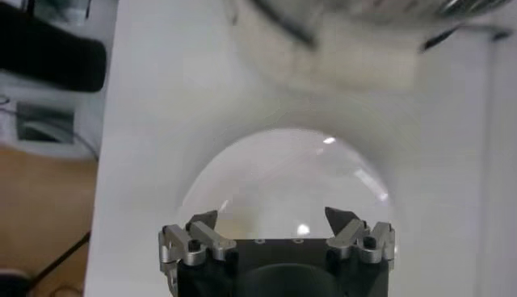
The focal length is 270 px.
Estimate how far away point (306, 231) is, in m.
0.39
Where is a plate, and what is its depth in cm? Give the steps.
Position in the image: (275, 190)
Edges: (193, 184), (381, 182)
Size in the image = sqrt((381 - 193)**2 + (184 - 182)**2) = 188 px
Physical size ~ 27.0 cm
Depth = focal length * physical size / size in the image = 270 * 27.0 / 188 = 38.8 cm
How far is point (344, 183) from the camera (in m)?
0.39
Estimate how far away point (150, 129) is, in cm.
37.4
